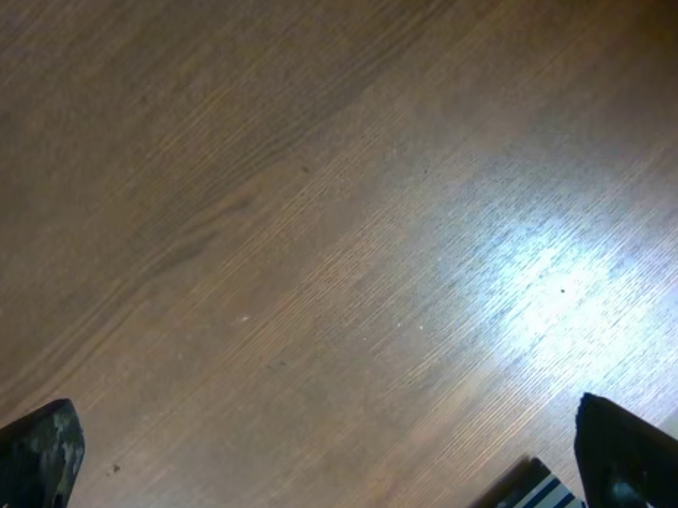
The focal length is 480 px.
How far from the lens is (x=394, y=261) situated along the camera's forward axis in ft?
1.19

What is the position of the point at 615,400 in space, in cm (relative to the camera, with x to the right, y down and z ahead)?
(23.2, 12.3, 41.1)

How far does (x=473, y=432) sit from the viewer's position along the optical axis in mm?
395

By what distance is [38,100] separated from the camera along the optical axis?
308 millimetres

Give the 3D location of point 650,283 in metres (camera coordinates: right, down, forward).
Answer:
(0.252, 0.024, 0.398)

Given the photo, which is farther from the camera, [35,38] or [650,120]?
[650,120]

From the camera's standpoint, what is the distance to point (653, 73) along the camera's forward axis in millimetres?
372

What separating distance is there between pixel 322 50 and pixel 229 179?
112 mm

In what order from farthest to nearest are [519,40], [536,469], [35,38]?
[536,469] → [519,40] → [35,38]

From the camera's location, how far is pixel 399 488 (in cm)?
39.2

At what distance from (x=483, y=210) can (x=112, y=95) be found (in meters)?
0.28

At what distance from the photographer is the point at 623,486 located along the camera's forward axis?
8.0 centimetres

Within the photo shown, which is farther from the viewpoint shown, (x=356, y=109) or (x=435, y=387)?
(x=435, y=387)

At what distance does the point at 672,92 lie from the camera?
14.81 inches

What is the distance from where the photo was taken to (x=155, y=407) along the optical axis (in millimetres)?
351

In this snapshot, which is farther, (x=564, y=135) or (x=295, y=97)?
(x=564, y=135)

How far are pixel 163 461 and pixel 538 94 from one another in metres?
0.40

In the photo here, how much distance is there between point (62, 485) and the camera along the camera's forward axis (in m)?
0.08

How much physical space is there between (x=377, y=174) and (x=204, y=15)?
0.16 m

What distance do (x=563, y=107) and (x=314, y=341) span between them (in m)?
0.26

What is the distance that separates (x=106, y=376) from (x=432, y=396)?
25.2cm

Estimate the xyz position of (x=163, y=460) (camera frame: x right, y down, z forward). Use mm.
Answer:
(-136, 159, 357)

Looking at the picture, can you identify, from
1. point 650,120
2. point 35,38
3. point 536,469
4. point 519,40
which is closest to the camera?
point 35,38
